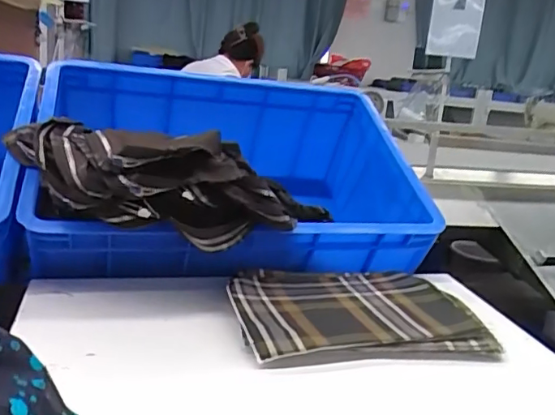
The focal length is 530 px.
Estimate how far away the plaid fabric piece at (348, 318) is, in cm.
58.3
